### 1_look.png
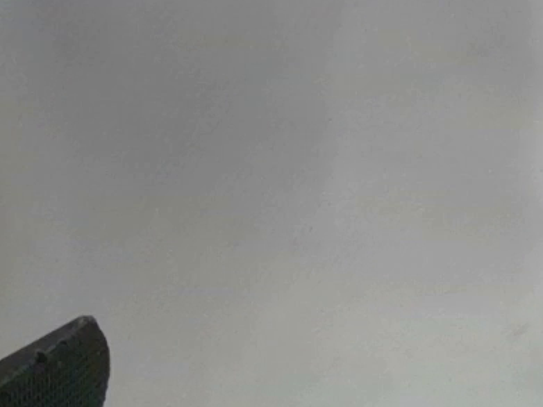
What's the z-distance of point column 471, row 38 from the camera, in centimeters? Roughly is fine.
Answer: 21
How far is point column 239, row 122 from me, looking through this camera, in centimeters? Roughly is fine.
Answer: 20
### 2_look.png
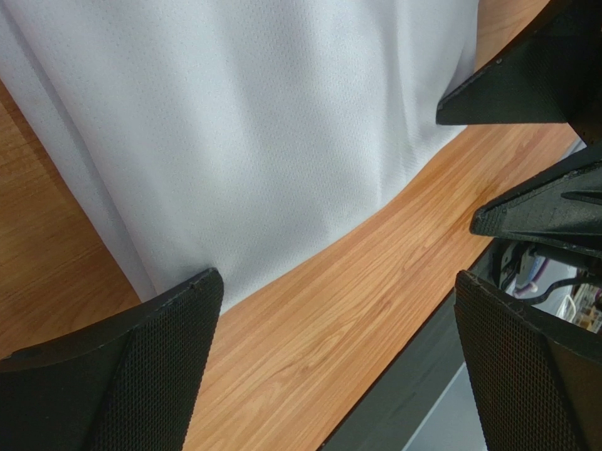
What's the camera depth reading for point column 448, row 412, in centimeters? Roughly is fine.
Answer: 42
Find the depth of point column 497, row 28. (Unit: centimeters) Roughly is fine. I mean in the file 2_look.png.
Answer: 25
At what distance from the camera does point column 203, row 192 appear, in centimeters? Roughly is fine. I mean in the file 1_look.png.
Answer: 20
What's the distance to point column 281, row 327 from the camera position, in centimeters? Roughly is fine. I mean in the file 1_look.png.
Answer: 22
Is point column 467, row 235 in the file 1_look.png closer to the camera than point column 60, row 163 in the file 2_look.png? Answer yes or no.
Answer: no
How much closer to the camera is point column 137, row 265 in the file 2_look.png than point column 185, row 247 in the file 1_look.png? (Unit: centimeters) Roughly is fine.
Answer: 7
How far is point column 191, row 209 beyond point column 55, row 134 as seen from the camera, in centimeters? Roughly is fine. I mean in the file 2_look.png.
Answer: 3
